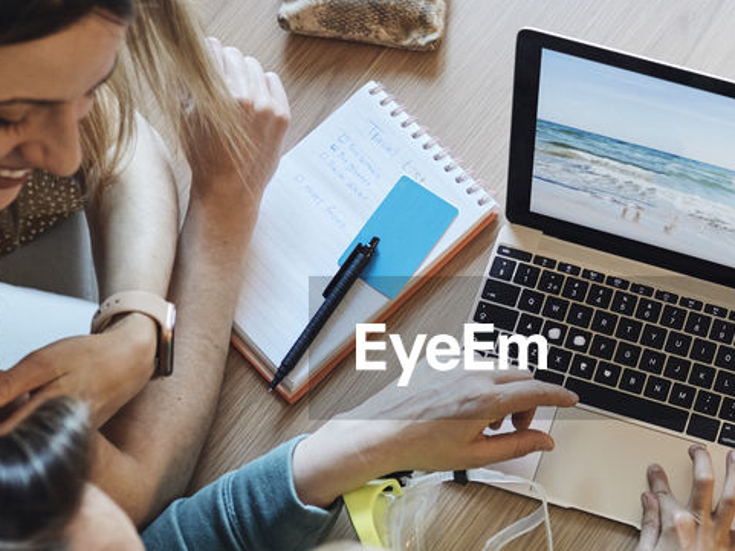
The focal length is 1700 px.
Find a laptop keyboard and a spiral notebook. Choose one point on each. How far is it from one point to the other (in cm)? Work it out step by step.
Laptop keyboard: at (673, 357), depth ≈ 122.8 cm
Spiral notebook: at (333, 223), depth ≈ 127.7 cm
Difference in the image plane ≈ 27.3 cm
Depth difference = 127.7 - 122.8 = 4.9 cm
Straight-line distance = sqrt(difference in the image plane^2 + depth difference^2) = sqrt(27.3^2 + 4.9^2) = 27.7 cm
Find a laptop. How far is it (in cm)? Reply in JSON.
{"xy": [685, 273], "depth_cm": 124.5}
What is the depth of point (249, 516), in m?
1.165
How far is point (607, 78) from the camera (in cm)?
113.6
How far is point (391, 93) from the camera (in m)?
1.314
